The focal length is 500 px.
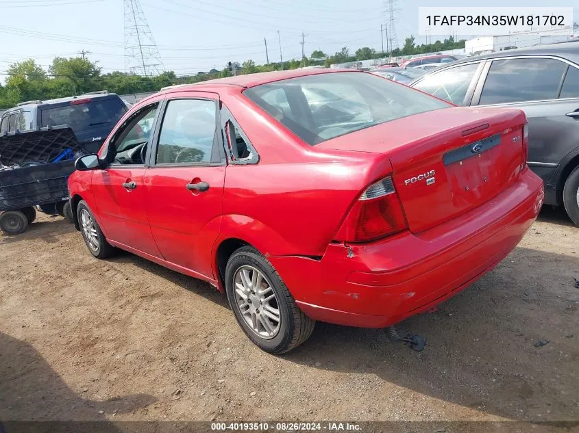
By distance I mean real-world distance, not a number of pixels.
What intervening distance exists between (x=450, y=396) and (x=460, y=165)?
1.25 m

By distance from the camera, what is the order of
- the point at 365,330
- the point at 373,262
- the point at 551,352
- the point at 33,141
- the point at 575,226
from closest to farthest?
1. the point at 373,262
2. the point at 551,352
3. the point at 365,330
4. the point at 575,226
5. the point at 33,141

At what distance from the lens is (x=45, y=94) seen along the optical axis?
5869cm

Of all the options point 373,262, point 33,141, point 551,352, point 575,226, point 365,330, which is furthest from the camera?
point 33,141

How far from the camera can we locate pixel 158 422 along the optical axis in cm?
281

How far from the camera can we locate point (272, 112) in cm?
306

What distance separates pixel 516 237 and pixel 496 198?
316mm

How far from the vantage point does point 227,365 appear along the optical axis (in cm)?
326

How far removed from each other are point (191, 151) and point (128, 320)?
156cm

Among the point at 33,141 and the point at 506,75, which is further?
the point at 33,141

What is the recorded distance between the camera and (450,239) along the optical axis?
263 centimetres

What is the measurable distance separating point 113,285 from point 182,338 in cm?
155

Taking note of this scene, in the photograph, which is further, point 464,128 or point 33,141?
point 33,141

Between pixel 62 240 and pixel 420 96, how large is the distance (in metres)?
5.31

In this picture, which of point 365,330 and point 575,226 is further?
point 575,226

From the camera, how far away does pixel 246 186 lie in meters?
2.96

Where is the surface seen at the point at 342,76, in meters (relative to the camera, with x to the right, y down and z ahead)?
(0.40, -1.07, 3.81)

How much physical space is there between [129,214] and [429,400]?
2885 millimetres

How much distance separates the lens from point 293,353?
10.8 ft

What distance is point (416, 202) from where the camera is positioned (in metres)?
2.56

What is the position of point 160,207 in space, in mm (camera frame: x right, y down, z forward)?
(-978, -68, 3783)

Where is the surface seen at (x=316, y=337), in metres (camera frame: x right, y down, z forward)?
(0.18, 0.83, 3.43)

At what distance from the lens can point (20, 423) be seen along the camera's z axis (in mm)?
2977
